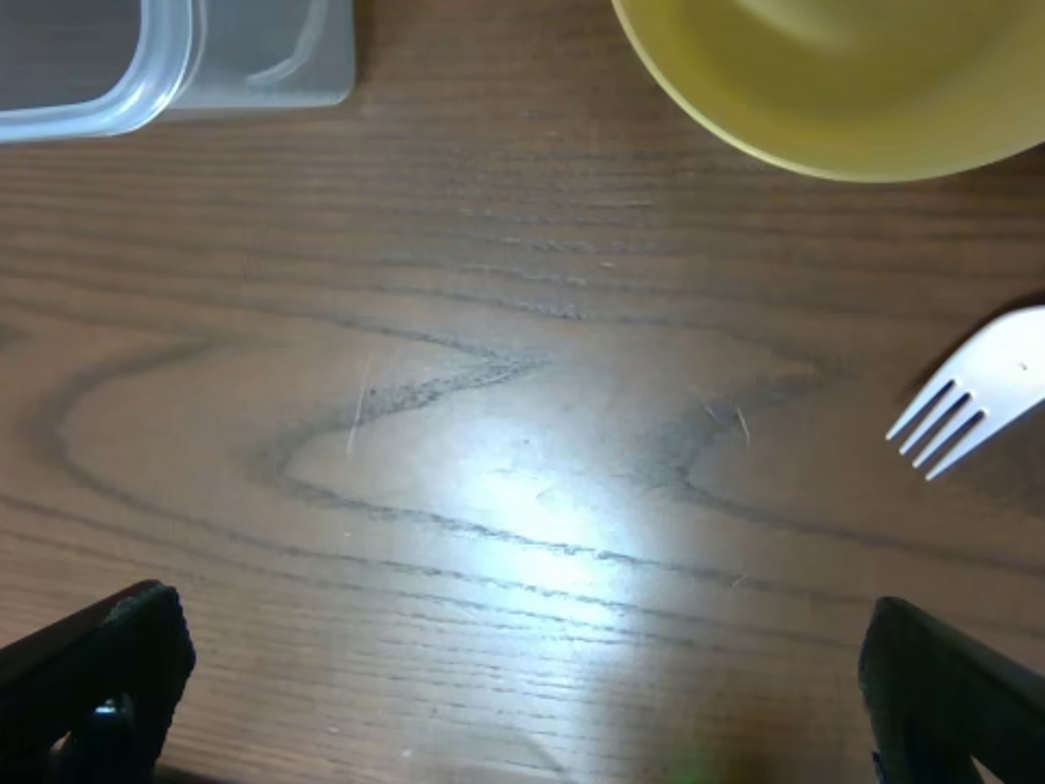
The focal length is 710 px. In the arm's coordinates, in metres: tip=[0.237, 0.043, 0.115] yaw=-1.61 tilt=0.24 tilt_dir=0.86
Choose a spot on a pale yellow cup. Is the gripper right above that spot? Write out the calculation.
Pale yellow cup: at (871, 90)
Where the gripper would land: (596, 387)
Error right in the image ≈ 0.067 m
Error up in the image ≈ 0.084 m
Image right, in the arm's axes = (cos(yaw), sin(yaw)) = (cos(-1.61), sin(-1.61)) = (-0.039, -0.999)
Image up, in the arm's axes = (-sin(yaw), cos(yaw)) = (0.999, -0.039)
Move = error right × image right + error up × image up = 0.067 × (-0.039, -0.999) + 0.084 × (0.999, -0.039) = (0.081, -0.070) m
New position = tip + move = (0.237, 0.043) + (0.081, -0.070) = (0.318, -0.027) m
Distance to move = √(0.081² + (-0.070)²) = 0.107 m
Lined up (within 0.02 m)? 0.107 ≥ 0.02, so no
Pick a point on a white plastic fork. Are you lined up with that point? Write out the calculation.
White plastic fork: at (1026, 356)
Where the gripper would land: (596, 387)
Error right in the image ≈ 0.114 m
Error up in the image ≈ 0.017 m
Image right, in the arm's axes = (cos(yaw), sin(yaw)) = (cos(-1.61), sin(-1.61)) = (-0.039, -0.999)
Image up, in the arm's axes = (-sin(yaw), cos(yaw)) = (0.999, -0.039)
Move = error right × image right + error up × image up = 0.114 × (-0.039, -0.999) + 0.017 × (0.999, -0.039) = (0.013, -0.115) m
New position = tip + move = (0.237, 0.043) + (0.013, -0.115) = (0.250, -0.072) m
Distance to move = √(0.013² + (-0.115)²) = 0.116 m
Lined up (within 0.02 m)? 0.116 ≥ 0.02, so no
